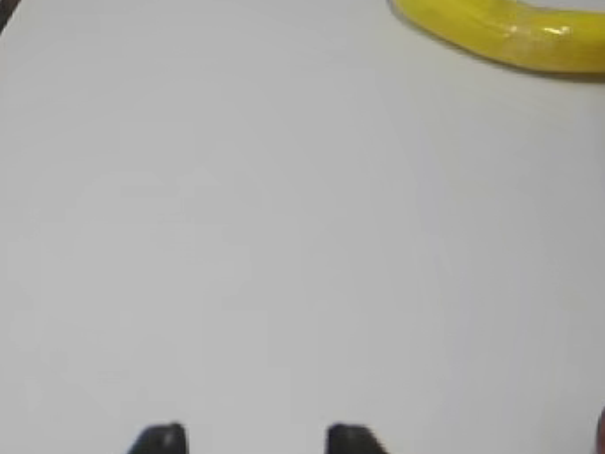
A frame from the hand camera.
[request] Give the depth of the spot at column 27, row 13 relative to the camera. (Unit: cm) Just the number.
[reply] 56.2
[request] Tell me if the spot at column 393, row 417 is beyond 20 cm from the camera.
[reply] Yes
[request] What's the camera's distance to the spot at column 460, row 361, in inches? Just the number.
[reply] 14.8
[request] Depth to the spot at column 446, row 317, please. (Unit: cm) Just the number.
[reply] 39.1
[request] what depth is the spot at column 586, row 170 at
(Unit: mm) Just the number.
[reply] 447
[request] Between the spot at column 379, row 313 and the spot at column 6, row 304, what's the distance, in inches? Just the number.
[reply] 6.9
